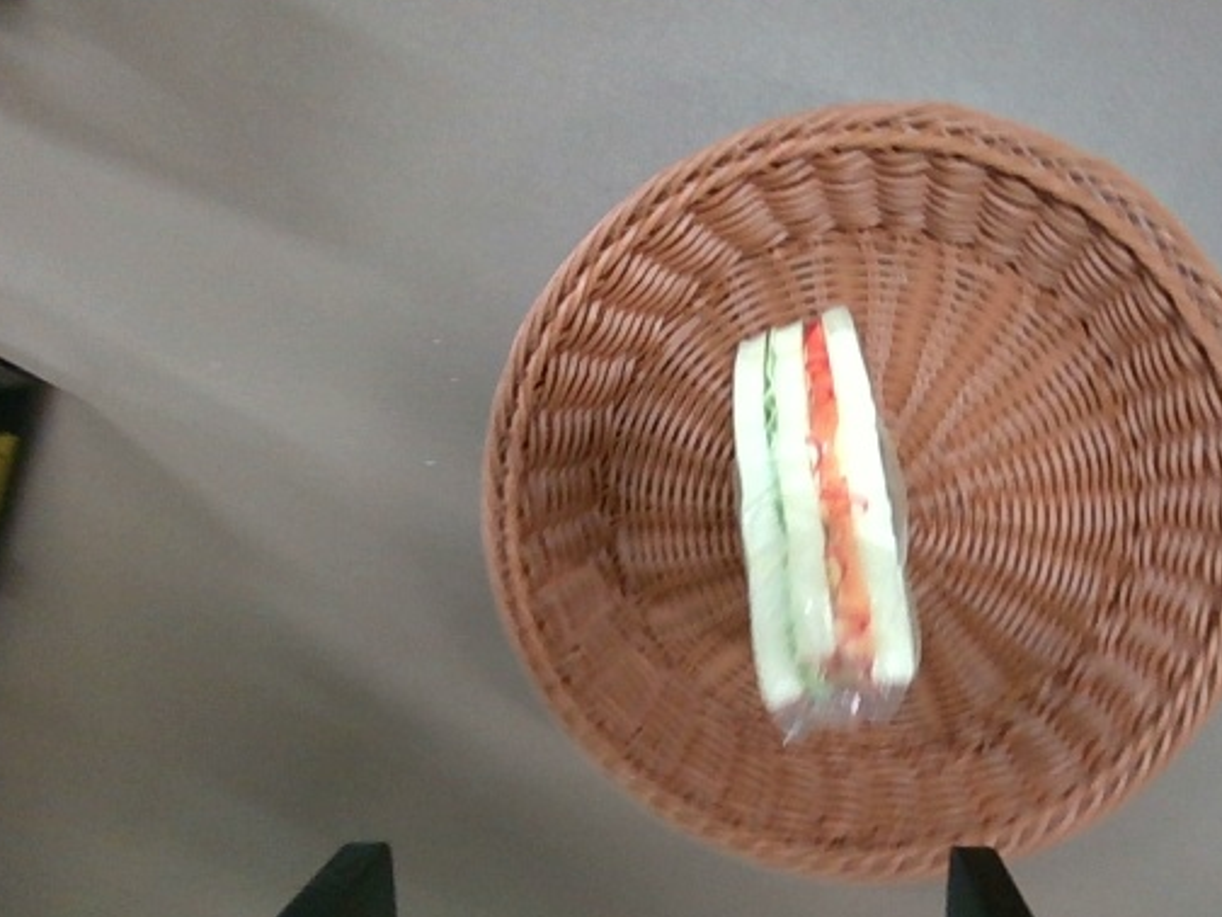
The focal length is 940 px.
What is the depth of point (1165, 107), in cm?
35.4
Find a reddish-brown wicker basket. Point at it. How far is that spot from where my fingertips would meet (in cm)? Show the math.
Where the fingertips would meet: pixel (678, 859), depth ≈ 16.3 cm
Reddish-brown wicker basket: pixel (1106, 450), depth ≈ 37.5 cm
Forward = object depth - fingertip depth = 37.5 - 16.3 = 21.2 cm
Right of the fingertips ≈ 15.5 cm
Down from the fingertips ≈ -9.6 cm
Total distance = √(forward² + right² + down²) = √(21.2² + 15.5² + (-9.6)²) = 28.0 cm
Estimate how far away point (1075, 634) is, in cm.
39.4
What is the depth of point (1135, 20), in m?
0.35
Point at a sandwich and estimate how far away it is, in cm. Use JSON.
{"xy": [820, 520], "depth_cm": 31.1}
